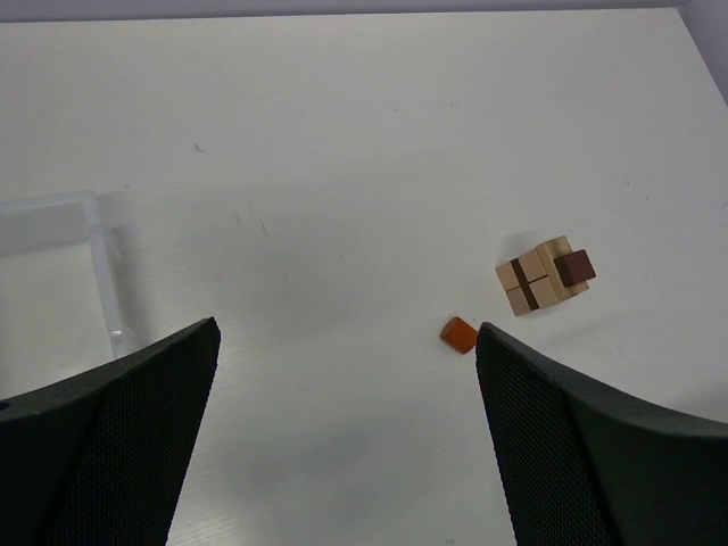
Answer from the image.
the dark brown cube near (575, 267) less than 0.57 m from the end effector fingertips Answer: yes
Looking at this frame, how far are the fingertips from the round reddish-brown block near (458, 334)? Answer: 0.334 m
